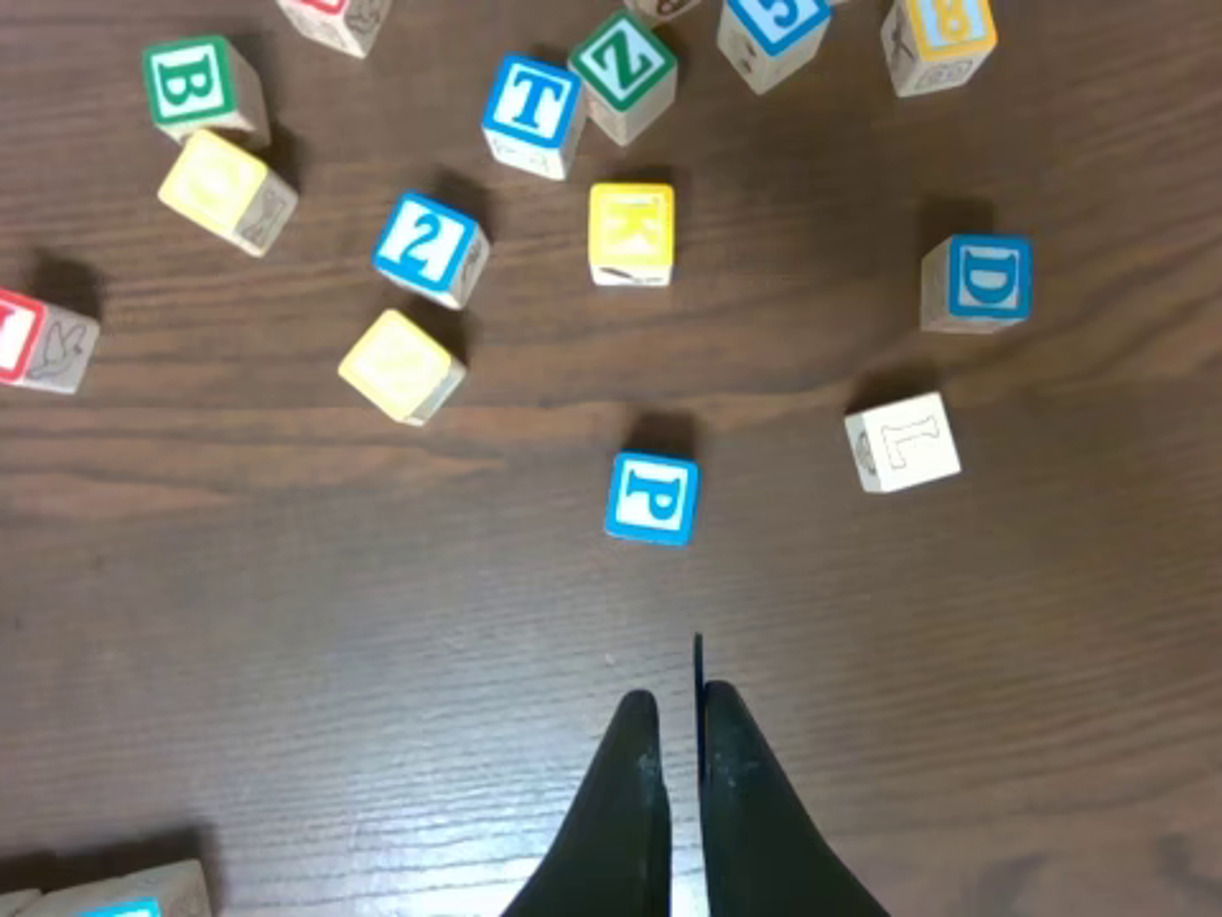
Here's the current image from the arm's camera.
Query: If this camera image were flipped horizontally once, which side of the block at x=222, y=189 would the yellow-faced cube at x=630, y=207 be on: right or left?
Result: left
Query: If the block at x=222, y=189 were stacked directly on top of the yellow-faced cube at x=630, y=207, which way would the block at x=222, y=189 have to shift sideways in the image: left or right?
Result: right
